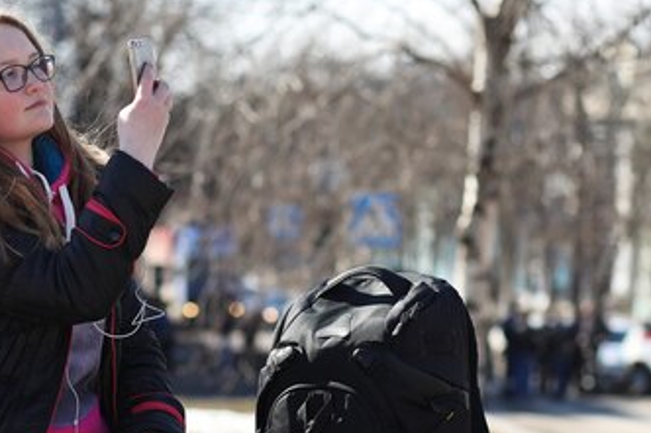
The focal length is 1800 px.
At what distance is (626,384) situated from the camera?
34.5 metres

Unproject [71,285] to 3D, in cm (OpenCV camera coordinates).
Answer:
(-49, 13, 345)

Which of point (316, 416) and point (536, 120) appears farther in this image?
point (536, 120)

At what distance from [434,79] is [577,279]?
1292 inches

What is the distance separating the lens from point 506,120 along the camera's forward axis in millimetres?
13953

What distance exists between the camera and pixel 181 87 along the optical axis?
1873 centimetres

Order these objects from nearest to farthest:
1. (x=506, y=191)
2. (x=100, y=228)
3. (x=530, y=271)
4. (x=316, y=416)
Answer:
(x=100, y=228)
(x=316, y=416)
(x=506, y=191)
(x=530, y=271)

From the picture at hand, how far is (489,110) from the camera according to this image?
13169 mm

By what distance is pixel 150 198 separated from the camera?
3487mm

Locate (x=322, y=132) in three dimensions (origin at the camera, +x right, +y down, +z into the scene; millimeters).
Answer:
(-31, -878, 18771)

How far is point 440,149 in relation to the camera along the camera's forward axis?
64.3 feet

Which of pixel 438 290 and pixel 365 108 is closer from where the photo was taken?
pixel 438 290

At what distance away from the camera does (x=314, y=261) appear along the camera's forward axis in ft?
77.5

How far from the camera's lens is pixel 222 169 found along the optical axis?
18210mm

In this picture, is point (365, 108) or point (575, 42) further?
point (365, 108)

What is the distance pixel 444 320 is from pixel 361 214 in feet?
48.1

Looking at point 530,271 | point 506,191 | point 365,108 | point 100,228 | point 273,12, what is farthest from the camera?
point 530,271

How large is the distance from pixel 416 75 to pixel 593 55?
2.90m

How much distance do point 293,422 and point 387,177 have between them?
18.9 metres

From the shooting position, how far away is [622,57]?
13417mm

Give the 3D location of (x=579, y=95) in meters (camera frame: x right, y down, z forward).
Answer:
(2.23, -1.07, 15.88)

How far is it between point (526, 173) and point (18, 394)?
3040cm

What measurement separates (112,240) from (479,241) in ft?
34.2
